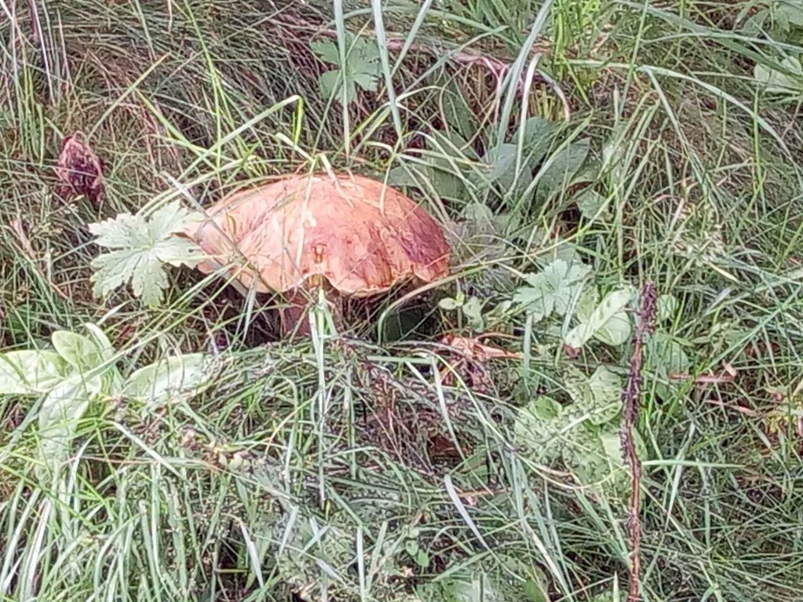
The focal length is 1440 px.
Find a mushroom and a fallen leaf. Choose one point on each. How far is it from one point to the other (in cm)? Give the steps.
Mushroom: at (320, 238), depth ~ 76.2 cm
Fallen leaf: at (79, 171), depth ~ 87.4 cm
Gap across the image ~ 15.9 cm
Depth gap = 87.4 - 76.2 = 11.2 cm
Total distance = sqrt(gap across the image**2 + depth gap**2) = sqrt(15.9**2 + 11.2**2) = 19.4 cm
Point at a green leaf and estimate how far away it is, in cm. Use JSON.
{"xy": [142, 251], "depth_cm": 77.8}
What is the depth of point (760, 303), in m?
0.836
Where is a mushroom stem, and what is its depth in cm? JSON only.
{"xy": [301, 312], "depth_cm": 80.8}
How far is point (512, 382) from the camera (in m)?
0.804
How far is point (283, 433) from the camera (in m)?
0.743
